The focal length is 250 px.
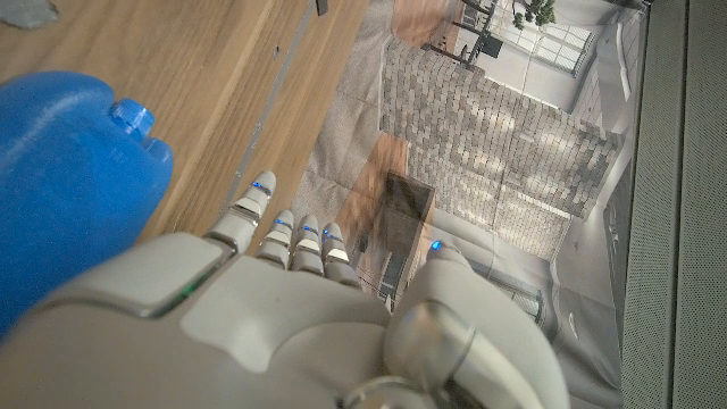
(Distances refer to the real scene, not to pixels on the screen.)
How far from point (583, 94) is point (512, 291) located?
59.9 centimetres

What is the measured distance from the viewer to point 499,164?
2.176 feet

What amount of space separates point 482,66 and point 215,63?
75.8cm

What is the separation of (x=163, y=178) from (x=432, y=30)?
0.824 metres

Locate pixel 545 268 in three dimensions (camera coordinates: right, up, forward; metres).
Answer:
(0.453, -0.130, 0.609)

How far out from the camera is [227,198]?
30.5 cm

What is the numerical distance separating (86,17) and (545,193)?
0.820 m

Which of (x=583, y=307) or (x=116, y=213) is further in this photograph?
(x=583, y=307)

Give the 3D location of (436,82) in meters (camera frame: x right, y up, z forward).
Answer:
(0.220, 0.332, 0.708)

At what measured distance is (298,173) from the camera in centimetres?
54.4

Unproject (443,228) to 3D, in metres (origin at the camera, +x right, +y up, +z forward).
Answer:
(0.204, -0.041, 0.604)

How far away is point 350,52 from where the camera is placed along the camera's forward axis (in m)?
0.667

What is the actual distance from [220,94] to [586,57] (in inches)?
41.37

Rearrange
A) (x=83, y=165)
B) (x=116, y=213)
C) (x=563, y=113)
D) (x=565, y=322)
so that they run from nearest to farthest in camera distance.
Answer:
1. (x=83, y=165)
2. (x=116, y=213)
3. (x=565, y=322)
4. (x=563, y=113)

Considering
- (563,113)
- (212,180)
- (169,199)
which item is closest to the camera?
(169,199)

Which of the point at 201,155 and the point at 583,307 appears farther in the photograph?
the point at 583,307

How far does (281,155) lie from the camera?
0.423 meters

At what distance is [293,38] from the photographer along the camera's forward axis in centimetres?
33.8

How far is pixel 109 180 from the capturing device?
13.7 cm

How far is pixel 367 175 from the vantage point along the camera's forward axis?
62.1 centimetres

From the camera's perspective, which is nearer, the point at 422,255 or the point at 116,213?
the point at 116,213

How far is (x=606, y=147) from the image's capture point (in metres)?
0.706

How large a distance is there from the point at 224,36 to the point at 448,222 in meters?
0.536
